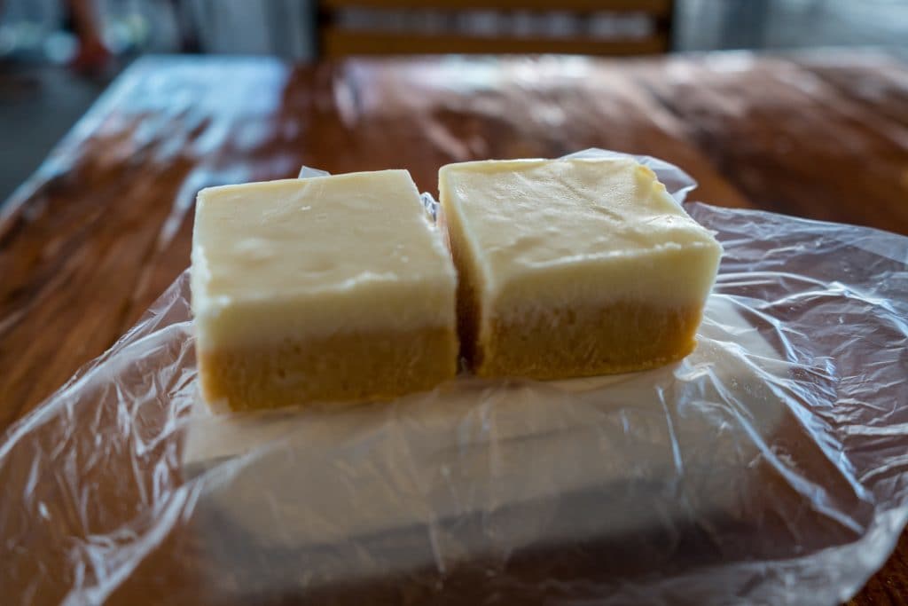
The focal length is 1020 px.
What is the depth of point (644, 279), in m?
0.189
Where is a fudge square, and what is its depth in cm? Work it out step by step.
Position in the image: (572, 267)
Edges: (450, 237), (706, 297)
Apparent size = sqrt((706 - 450)**2 + (297 - 237)**2) = 263 px
Real size ~ 5.0 cm
Depth = focal length * real size / apparent size = 1020 * 5.0 / 263 = 19.4 cm
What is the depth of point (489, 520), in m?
0.185
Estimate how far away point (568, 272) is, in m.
0.185
